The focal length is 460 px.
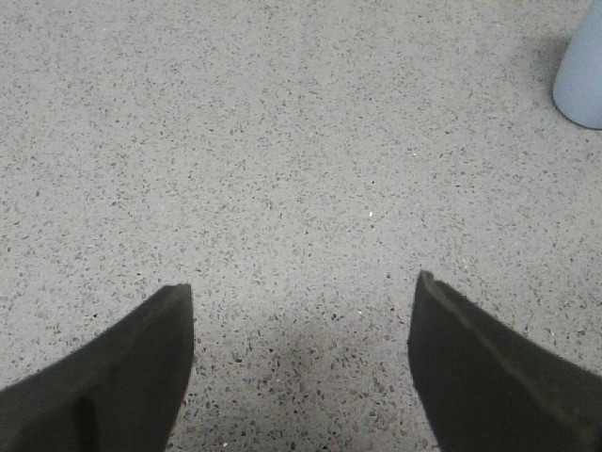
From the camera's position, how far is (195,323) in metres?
0.254

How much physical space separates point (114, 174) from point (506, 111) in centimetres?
27.4

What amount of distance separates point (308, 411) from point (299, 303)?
0.181ft

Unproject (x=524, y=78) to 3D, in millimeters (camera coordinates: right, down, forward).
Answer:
(167, -95, 350)

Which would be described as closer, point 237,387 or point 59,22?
point 237,387

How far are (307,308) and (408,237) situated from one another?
0.252ft

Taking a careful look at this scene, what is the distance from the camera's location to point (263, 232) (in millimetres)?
282

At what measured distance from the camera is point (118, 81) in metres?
0.336

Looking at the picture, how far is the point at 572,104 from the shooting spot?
12.64 inches

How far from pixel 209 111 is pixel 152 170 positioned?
0.195ft

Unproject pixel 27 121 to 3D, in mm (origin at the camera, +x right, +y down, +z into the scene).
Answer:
(-187, -57, 317)

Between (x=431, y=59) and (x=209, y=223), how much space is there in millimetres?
212

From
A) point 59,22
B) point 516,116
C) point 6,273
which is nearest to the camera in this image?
point 6,273

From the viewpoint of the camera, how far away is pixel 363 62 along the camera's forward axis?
0.353 metres

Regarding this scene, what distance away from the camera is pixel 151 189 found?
0.294m

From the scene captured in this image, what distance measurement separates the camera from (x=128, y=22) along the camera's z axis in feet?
1.199

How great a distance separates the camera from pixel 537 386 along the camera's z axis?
6.9cm

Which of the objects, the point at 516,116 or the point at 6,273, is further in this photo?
the point at 516,116

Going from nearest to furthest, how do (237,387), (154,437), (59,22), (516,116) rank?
(154,437) < (237,387) < (516,116) < (59,22)

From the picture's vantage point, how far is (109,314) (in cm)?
25.6

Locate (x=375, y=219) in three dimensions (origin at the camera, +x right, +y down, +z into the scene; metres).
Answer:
(0.046, 0.009, 0.289)

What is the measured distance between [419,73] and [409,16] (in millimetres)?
63
